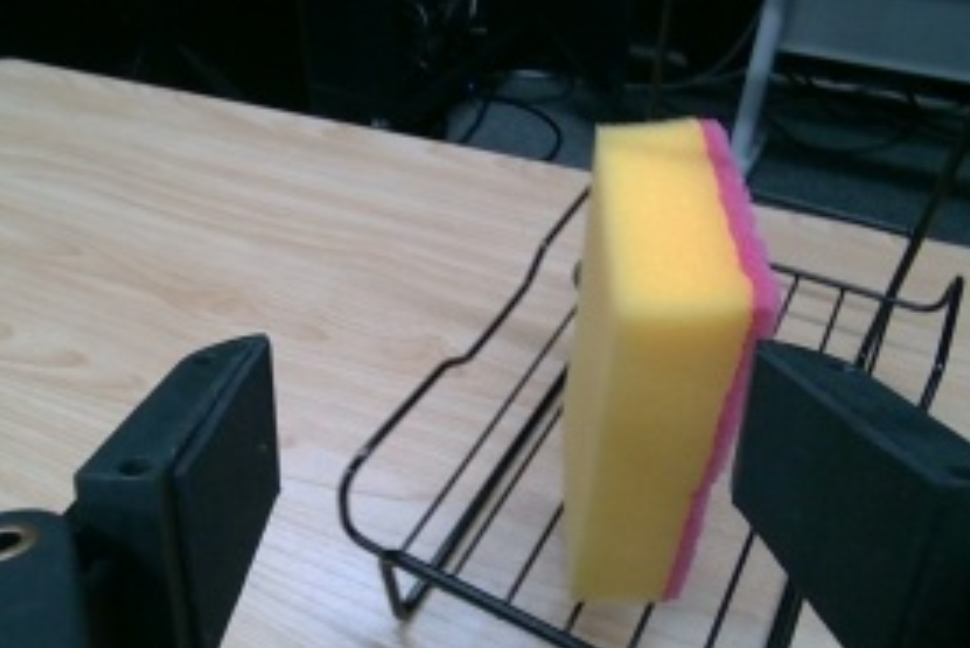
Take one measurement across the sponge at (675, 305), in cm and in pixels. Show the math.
True size ≈ 12.2 cm
Opposite edges: (640, 601), (698, 121)
Size in pixels = √((698 − 640)² + (601 − 121)²) = 483 px
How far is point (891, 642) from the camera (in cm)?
7.2
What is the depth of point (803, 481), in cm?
8.7
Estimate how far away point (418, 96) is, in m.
1.676
